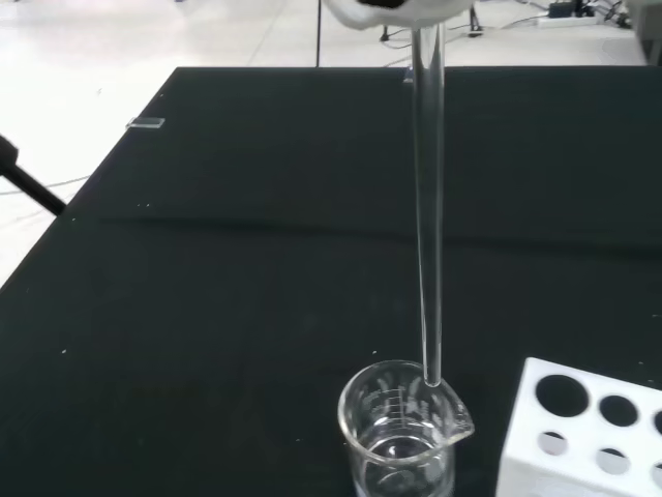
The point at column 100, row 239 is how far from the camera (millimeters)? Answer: about 655 millimeters
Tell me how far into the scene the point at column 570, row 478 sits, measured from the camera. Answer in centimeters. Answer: about 33.4 centimeters
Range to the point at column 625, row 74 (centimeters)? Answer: about 77.9 centimeters
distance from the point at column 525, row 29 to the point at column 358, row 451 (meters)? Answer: about 2.501 meters
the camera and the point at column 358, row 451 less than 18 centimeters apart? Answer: no
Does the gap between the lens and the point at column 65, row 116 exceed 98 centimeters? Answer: yes
